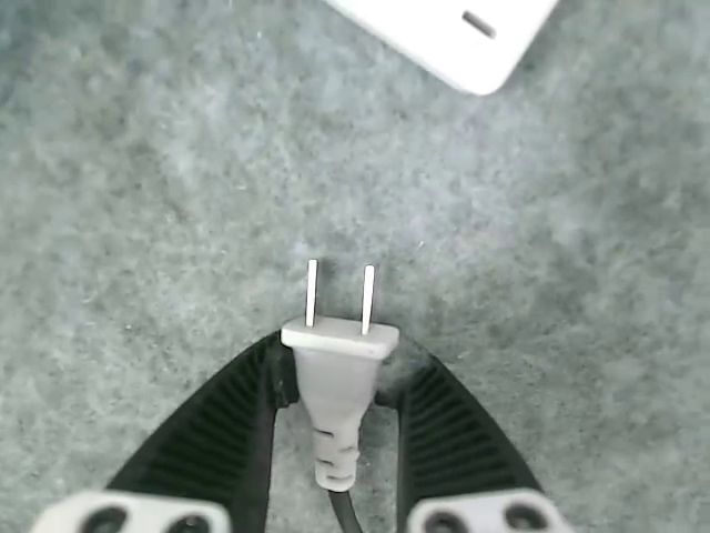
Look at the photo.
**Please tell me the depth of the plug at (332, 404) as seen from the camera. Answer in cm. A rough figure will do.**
Approximately 11 centimeters

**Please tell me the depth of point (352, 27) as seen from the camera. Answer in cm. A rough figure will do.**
Approximately 10 centimeters

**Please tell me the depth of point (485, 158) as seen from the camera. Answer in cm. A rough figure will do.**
Approximately 11 centimeters

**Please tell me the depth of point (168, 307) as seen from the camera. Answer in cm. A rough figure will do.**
Approximately 11 centimeters

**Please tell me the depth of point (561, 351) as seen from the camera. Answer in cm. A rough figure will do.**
Approximately 12 centimeters

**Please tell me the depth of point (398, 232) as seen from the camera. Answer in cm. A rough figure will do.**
Approximately 11 centimeters

